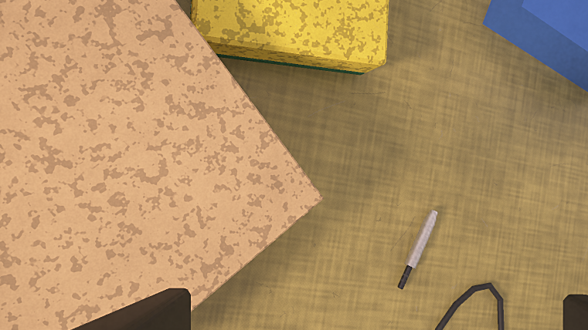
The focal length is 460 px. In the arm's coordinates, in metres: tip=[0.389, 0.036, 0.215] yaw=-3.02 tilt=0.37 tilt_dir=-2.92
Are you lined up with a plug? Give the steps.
Plug: pixel (418, 246)
Spot straight below the gripper: (280, 249)
Gap right in the picture ≈ 0.080 m
Gap up in the picture ≈ -0.001 m
Picture right, in the arm's axes = (cos(yaw), sin(yaw)) = (cos(-3.02), sin(-3.02)) = (-0.993, -0.121)
Picture up, in the arm's axes = (-sin(yaw), cos(yaw)) = (0.121, -0.993)
Move = gap right × picture right + gap up × picture up = 0.080 × (-0.993, -0.121) + (-0.001) × (0.121, -0.993) = (-0.080, -0.009) m
New position = tip + move = (0.389, 0.036) + (-0.080, -0.009) = (0.309, 0.027) m
Length of the move = √((-0.080)² + (-0.009)²) = 0.081 m
Lined up (within 0.02 m)? 0.081 ≥ 0.02, so no
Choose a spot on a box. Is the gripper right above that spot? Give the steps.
Box: pixel (125, 153)
Spot straight below the gripper: (280, 249)
Gap right in the picture ≈ -0.073 m
Gap up in the picture ≈ 0.048 m
Picture right, in the arm's axes = (cos(yaw), sin(yaw)) = (cos(-3.02), sin(-3.02)) = (-0.993, -0.121)
Picture up, in the arm's axes = (-sin(yaw), cos(yaw)) = (0.121, -0.993)
Move = gap right × picture right + gap up × picture up = -0.073 × (-0.993, -0.121) + 0.048 × (0.121, -0.993) = (0.078, -0.039) m
New position = tip + move = (0.389, 0.036) + (0.078, -0.039) = (0.467, -0.003) m
Length of the move = √(0.078² + (-0.039)²) = 0.087 m
Lined up (within 0.02 m)? 0.087 ≥ 0.02, so no
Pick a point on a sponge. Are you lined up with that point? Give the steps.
Sponge: pixel (294, 14)
Spot straight below the gripper: (280, 249)
Gap right in the picture ≈ -0.002 m
Gap up in the picture ≈ 0.117 m
Picture right, in the arm's axes = (cos(yaw), sin(yaw)) = (cos(-3.02), sin(-3.02)) = (-0.993, -0.121)
Picture up, in the arm's axes = (-sin(yaw), cos(yaw)) = (0.121, -0.993)
Move = gap right × picture right + gap up × picture up = -0.002 × (-0.993, -0.121) + 0.117 × (0.121, -0.993) = (0.016, -0.116) m
New position = tip + move = (0.389, 0.036) + (0.016, -0.116) = (0.405, -0.080) m
Length of the move = √(0.016² + (-0.116)²) = 0.117 m
Lined up (within 0.02 m)? 0.117 ≥ 0.02, so no
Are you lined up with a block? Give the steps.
Block: pixel (576, 28)
Spot straight below the gripper: (280, 249)
Gap right in the picture ≈ 0.170 m
Gap up in the picture ≈ 0.129 m
Picture right, in the arm's axes = (cos(yaw), sin(yaw)) = (cos(-3.02), sin(-3.02)) = (-0.993, -0.121)
Picture up, in the arm's axes = (-sin(yaw), cos(yaw)) = (0.121, -0.993)
Move = gap right × picture right + gap up × picture up = 0.170 × (-0.993, -0.121) + 0.129 × (0.121, -0.993) = (-0.153, -0.149) m
New position = tip + move = (0.389, 0.036) + (-0.153, -0.149) = (0.236, -0.113) m
Length of the move = √((-0.153)² + (-0.149)²) = 0.214 m
Lined up (within 0.02 m)? 0.214 ≥ 0.02, so no
